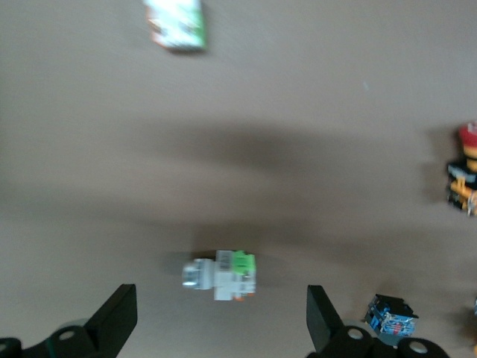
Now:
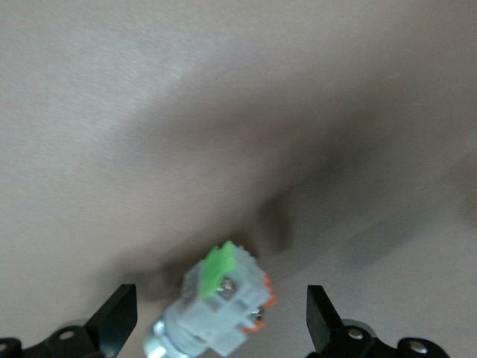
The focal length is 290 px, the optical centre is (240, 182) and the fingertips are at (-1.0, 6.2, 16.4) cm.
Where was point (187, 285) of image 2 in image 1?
[222, 258]
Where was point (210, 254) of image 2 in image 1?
[238, 252]
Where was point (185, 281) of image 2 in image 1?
[219, 254]
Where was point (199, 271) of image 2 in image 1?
[230, 256]
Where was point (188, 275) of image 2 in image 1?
[220, 252]
